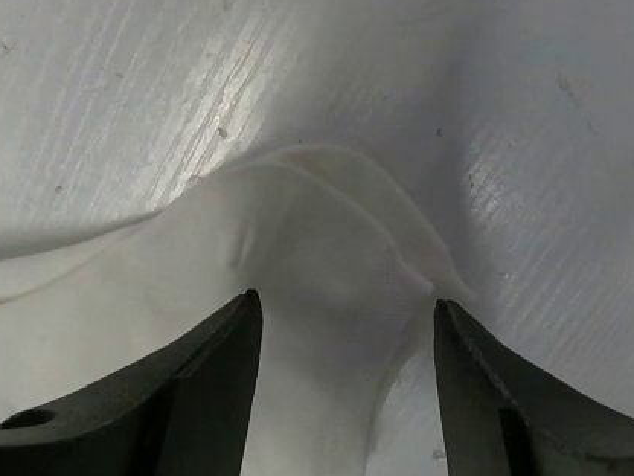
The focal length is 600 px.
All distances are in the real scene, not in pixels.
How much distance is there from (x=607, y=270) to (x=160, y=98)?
0.12 metres

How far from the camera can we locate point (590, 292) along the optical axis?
0.519 feet

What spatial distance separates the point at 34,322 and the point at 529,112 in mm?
146

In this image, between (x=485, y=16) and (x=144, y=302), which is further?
(x=144, y=302)

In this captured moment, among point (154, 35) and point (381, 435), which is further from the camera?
point (381, 435)

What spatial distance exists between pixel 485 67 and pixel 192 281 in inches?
3.74

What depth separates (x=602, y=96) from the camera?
142mm

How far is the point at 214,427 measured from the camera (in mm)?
109

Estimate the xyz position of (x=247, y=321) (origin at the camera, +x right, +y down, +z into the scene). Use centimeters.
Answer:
(-1.5, 1.9, 13.6)

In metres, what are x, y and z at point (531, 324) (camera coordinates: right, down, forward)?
(0.060, 0.024, 0.163)

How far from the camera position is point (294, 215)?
0.519 feet

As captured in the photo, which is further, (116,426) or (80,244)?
(80,244)

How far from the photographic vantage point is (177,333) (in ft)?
0.56

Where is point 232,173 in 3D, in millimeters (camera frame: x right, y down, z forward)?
(-21, -17, 156)

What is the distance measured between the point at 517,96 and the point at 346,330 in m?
0.08

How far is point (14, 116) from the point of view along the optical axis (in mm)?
156

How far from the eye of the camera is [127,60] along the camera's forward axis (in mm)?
149

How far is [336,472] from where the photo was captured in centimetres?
18.3

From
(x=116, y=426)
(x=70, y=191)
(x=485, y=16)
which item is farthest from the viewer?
(x=70, y=191)

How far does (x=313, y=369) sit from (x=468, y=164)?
73mm

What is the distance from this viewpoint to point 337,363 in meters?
0.17

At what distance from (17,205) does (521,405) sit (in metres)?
0.14

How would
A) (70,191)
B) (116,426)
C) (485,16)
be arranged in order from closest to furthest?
(116,426) → (485,16) → (70,191)
